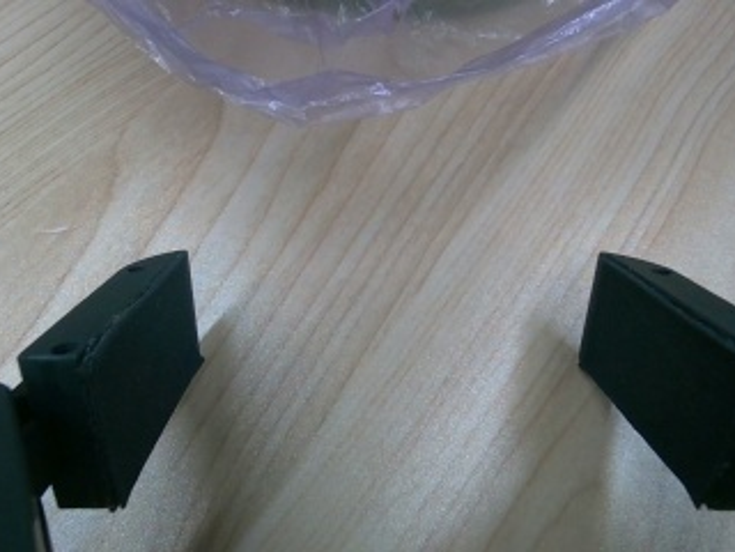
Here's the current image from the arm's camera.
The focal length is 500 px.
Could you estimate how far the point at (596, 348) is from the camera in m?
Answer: About 0.090 metres
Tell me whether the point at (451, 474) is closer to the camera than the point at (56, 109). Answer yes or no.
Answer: Yes
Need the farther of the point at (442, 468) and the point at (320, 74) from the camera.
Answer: The point at (320, 74)
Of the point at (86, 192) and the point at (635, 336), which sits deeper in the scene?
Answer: The point at (86, 192)
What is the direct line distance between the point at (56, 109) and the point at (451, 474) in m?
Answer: About 0.133 metres
